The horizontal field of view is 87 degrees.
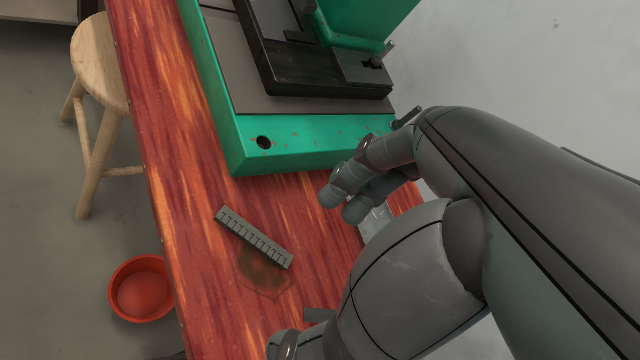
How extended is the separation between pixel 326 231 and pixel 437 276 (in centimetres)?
33.1

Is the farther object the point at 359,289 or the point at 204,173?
the point at 204,173

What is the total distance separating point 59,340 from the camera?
77.7 centimetres

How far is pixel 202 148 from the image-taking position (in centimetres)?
37.0

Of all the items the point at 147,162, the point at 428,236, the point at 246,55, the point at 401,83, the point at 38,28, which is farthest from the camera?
the point at 38,28

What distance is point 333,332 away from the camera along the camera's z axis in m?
0.112

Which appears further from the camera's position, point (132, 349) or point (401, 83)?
point (132, 349)

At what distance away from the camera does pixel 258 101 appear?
37.6 centimetres

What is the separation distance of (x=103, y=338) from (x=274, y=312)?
73.2 cm

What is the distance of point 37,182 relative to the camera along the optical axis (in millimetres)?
886

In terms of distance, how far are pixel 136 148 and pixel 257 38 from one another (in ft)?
2.784

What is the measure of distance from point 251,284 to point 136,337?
0.721 metres

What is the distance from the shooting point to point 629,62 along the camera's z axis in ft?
1.452

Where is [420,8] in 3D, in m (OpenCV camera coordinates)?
(0.201, -0.343, 0.671)

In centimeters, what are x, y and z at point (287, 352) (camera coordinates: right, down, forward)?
(-1.3, 7.2, 13.9)

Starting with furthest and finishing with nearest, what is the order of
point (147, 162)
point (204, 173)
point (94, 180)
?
point (94, 180)
point (204, 173)
point (147, 162)

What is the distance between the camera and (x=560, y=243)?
6.1 centimetres

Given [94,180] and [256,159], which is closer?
[256,159]

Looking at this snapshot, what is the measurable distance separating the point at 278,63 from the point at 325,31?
0.349ft

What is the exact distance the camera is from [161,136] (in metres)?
0.351

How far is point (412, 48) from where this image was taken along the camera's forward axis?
2.283 feet

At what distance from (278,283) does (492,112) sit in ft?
1.560

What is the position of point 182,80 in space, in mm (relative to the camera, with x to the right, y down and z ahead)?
(-162, -117, 395)
